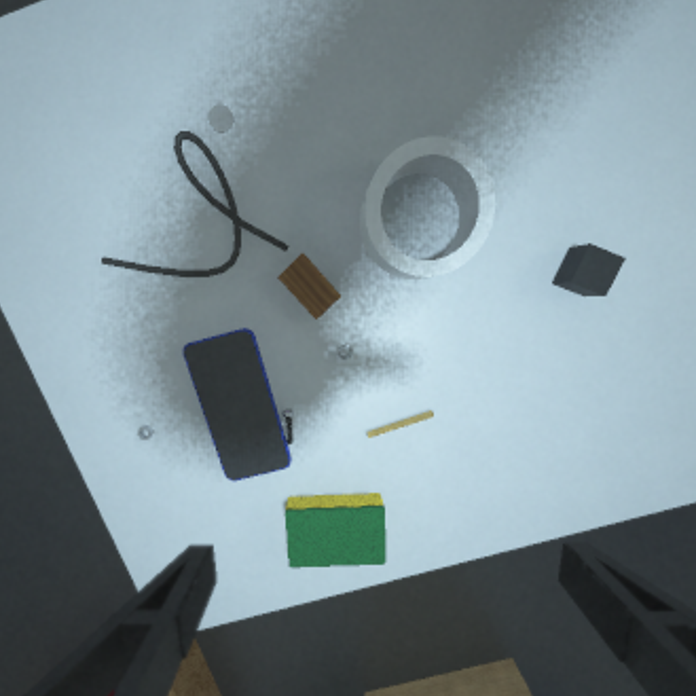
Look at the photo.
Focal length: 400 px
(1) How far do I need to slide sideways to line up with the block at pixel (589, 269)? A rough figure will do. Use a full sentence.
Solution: Measured left/right from the fingertips, the block at pixel (589, 269) sits 203 mm to the right.
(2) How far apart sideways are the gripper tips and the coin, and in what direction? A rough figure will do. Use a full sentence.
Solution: The side-to-side move that centers the gripper on the coin is 108 mm to the left.
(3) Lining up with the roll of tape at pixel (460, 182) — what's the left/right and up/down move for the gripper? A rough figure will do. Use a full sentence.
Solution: Getting the TCP in line with the roll of tape takes 90 mm to the right and 140 mm up.
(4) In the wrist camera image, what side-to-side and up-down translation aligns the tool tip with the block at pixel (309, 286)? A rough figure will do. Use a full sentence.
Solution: To center the block at pixel (309, 286) on the tool axis, the gripper moves 33 mm to the left and 58 mm up.
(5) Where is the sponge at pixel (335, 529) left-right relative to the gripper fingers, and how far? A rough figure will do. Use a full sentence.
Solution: Measured left/right from the fingertips, the sponge at pixel (335, 529) sits 9 mm to the left.
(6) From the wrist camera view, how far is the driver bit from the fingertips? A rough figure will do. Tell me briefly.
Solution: The driver bit sits 313 mm from the gripper's fingertips.
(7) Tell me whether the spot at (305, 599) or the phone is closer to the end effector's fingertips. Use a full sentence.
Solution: The hand is nearer to either the spot at (305, 599) or the phone, and that one is the phone.
